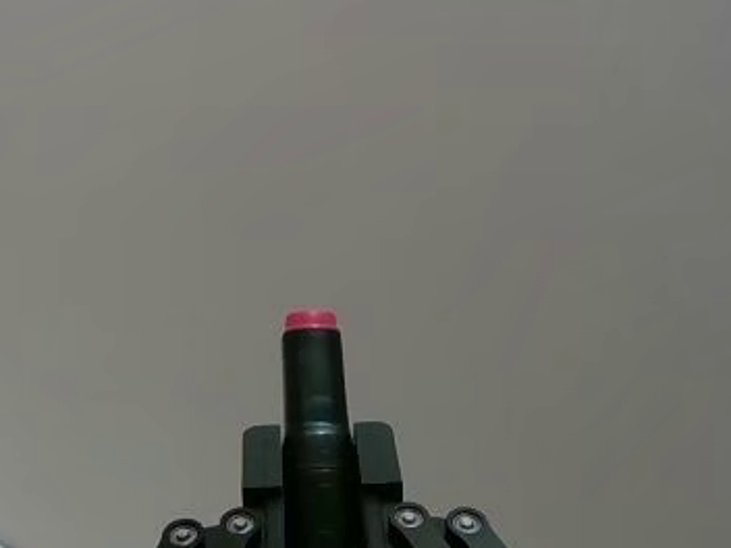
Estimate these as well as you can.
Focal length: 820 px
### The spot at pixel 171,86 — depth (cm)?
Close to 38.1 cm.

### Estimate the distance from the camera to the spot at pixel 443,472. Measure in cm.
The spot at pixel 443,472 sits about 37.1 cm away.

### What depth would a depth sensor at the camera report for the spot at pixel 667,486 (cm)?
34.0 cm, roughly.

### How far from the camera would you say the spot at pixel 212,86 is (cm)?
I'd estimate 37.4 cm.

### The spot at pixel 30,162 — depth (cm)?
Depth: 41.9 cm.

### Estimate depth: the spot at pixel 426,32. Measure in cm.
I'd estimate 33.5 cm.

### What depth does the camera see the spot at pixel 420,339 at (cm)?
It's roughly 36.3 cm from the lens.

